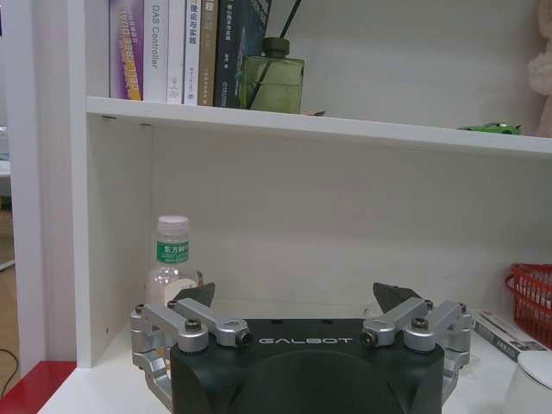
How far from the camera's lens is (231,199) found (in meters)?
0.652

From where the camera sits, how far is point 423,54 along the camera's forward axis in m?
0.620

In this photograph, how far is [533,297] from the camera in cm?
61.0

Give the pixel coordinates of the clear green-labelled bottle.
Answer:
(171,263)

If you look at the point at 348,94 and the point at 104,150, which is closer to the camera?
the point at 104,150

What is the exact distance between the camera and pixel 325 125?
404 mm

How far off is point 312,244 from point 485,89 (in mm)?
440

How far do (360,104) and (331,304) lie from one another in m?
0.397

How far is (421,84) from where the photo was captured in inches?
24.79

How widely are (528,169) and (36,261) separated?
3.228 feet

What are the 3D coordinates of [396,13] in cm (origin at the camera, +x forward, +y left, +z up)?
(60.6, -21.4, 35.7)

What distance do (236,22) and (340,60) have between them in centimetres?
25.1

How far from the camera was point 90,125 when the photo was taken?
399 mm

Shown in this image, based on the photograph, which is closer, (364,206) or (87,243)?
(87,243)

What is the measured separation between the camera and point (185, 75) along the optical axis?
434mm

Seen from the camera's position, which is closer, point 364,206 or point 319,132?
point 319,132

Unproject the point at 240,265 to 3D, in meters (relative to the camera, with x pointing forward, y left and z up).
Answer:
(0.677, 0.073, -0.106)

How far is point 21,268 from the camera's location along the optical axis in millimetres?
656
